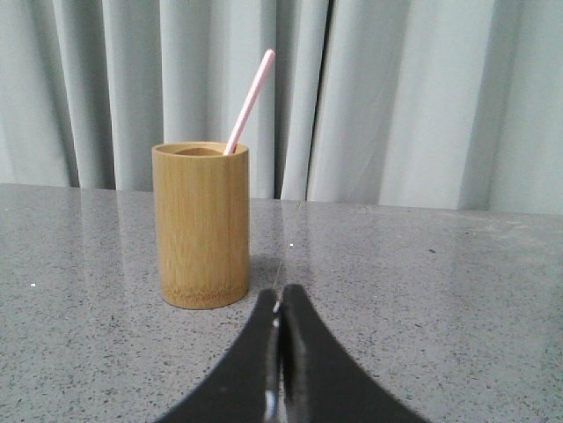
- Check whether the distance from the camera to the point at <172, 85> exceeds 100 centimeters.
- no
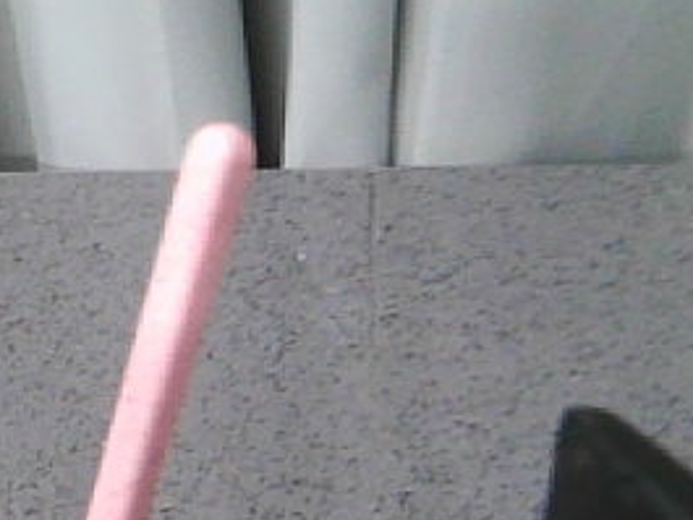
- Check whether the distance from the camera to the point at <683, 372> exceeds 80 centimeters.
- no
